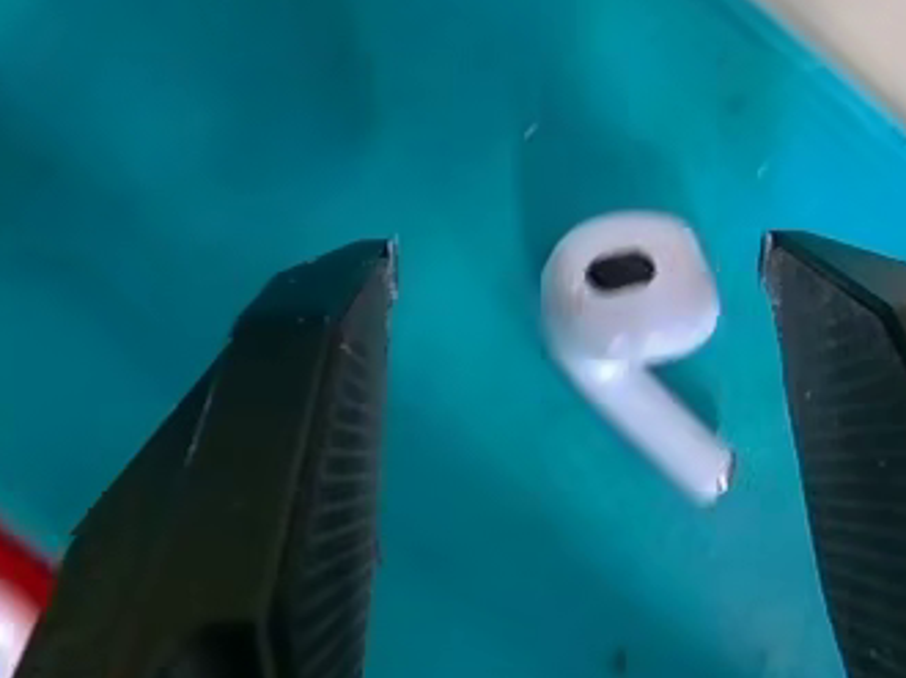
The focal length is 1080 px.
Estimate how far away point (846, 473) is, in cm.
8.0
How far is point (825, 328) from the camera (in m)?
0.087
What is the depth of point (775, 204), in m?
0.145
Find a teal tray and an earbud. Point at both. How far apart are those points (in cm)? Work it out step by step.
Teal tray: pixel (42, 168), depth ≈ 13.1 cm
Earbud: pixel (630, 295), depth ≈ 13.3 cm
Difference in the image plane ≈ 7.3 cm
Depth difference = 13.3 - 13.1 = 0.2 cm
Total distance = √(difference in the image plane² + depth difference²) = √(7.3² + 0.2²) = 7.3 cm
